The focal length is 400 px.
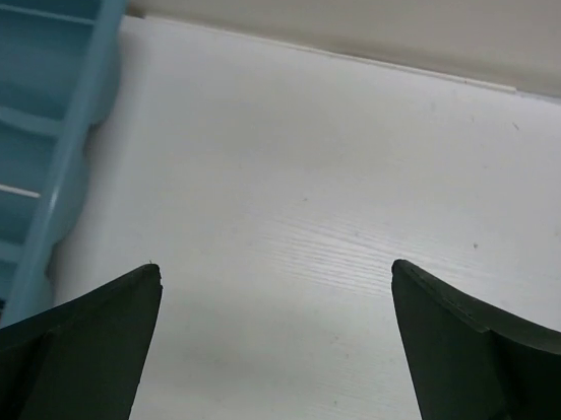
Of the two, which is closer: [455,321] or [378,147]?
[455,321]

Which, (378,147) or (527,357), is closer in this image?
(527,357)

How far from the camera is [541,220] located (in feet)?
1.27

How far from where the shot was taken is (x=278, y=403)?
14.50 inches

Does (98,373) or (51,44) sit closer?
(98,373)

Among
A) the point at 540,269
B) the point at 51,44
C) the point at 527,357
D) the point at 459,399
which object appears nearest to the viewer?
the point at 527,357

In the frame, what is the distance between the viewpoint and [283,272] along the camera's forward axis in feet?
1.28

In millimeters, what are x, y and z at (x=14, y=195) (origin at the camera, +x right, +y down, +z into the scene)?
(-270, -15, 410)

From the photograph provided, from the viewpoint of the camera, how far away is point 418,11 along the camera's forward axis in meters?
0.35

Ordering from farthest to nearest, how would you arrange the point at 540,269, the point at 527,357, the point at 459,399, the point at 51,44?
the point at 51,44 → the point at 540,269 → the point at 459,399 → the point at 527,357

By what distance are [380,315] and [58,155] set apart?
0.32m

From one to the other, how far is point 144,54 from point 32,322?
16.27 inches

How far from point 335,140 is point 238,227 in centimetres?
13.4

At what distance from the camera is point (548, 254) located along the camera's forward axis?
0.38 meters

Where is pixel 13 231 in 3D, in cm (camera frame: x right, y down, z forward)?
(-26.7, 2.2, 40.4)

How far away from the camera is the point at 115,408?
0.11 metres

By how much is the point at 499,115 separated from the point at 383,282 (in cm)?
21.4

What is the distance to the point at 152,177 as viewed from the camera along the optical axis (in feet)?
1.36

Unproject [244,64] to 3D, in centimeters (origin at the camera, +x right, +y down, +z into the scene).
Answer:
(-3.9, -15.7, 43.6)

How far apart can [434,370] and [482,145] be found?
361 millimetres

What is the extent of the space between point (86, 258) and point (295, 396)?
245 millimetres

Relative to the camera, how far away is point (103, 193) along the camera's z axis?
415 millimetres

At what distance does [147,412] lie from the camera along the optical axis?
0.37m
